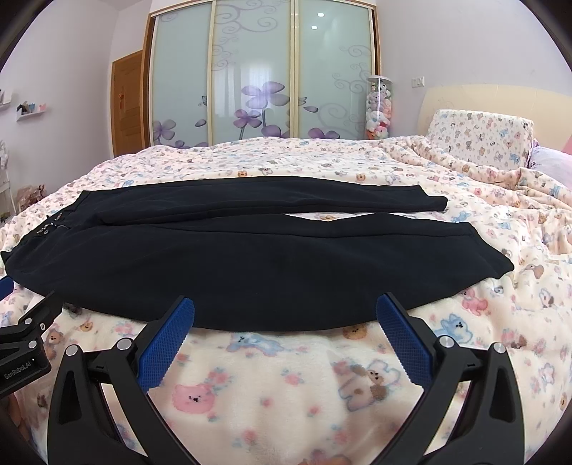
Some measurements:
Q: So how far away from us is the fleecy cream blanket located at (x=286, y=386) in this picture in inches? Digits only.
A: 4.1
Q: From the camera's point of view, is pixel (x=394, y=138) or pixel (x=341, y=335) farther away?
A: pixel (x=394, y=138)
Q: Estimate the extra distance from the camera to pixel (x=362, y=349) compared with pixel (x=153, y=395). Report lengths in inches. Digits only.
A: 2.0
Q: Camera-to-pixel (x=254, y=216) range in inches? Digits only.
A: 12.6
